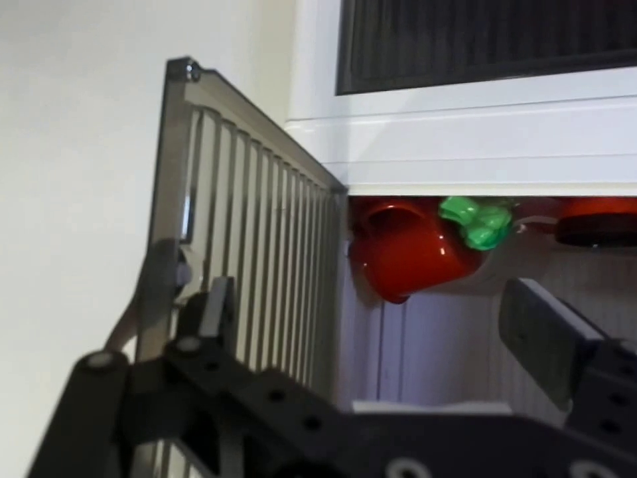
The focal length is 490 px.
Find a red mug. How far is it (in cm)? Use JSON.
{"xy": [413, 255], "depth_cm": 43.7}
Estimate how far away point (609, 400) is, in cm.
9.2
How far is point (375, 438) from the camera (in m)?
0.079
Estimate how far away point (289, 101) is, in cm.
35.0
